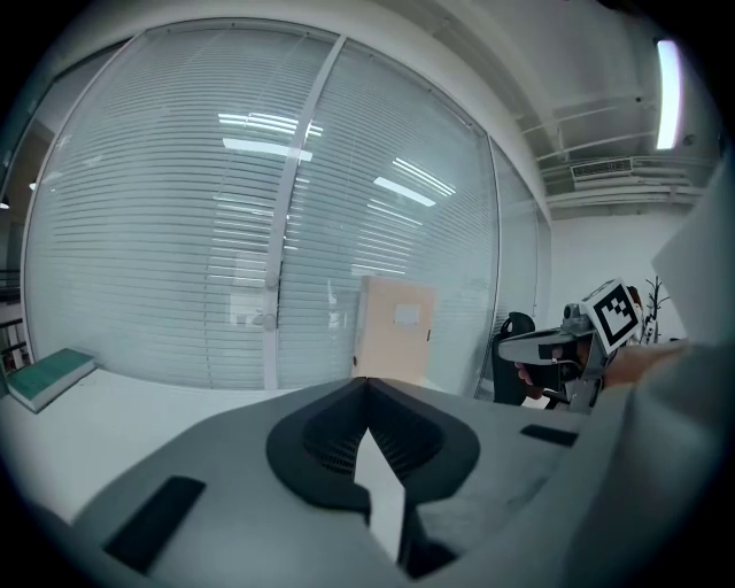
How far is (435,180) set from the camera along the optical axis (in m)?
0.616

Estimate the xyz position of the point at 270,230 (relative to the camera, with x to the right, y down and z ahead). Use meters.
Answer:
(-0.235, -0.154, 0.373)

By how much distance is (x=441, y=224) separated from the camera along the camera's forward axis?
646 mm

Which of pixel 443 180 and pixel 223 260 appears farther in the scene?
pixel 443 180

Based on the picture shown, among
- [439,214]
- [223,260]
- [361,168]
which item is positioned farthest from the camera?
[439,214]

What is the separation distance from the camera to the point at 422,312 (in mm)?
506

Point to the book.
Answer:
(49, 378)

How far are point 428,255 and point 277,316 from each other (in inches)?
21.51

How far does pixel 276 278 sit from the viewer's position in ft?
1.231

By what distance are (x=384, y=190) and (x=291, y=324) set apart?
498 mm

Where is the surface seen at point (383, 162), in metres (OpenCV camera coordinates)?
(0.051, -0.445, 0.504)

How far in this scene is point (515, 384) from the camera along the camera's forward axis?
794 millimetres

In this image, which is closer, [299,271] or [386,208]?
[299,271]

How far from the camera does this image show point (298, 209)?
404 mm

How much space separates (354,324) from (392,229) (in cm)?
32.9

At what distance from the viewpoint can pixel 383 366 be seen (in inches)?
18.06

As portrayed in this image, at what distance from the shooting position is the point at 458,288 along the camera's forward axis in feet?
2.374

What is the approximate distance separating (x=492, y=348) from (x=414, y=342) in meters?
0.624
